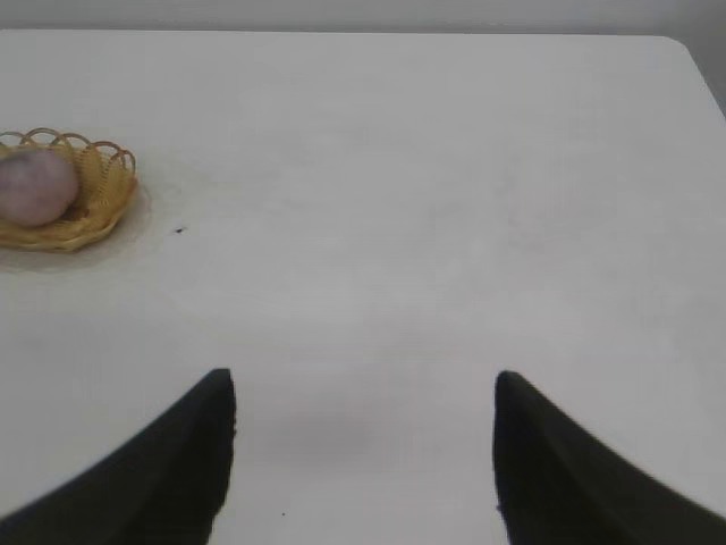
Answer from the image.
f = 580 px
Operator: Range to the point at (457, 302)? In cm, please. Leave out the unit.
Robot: 39.6
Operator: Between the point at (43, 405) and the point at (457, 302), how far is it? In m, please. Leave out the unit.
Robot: 0.266
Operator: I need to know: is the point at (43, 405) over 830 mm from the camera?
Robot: No.
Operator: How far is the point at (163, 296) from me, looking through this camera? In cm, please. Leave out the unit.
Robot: 40.5
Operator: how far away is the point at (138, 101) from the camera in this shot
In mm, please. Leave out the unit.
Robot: 561
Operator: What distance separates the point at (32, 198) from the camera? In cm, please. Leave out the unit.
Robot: 41.1
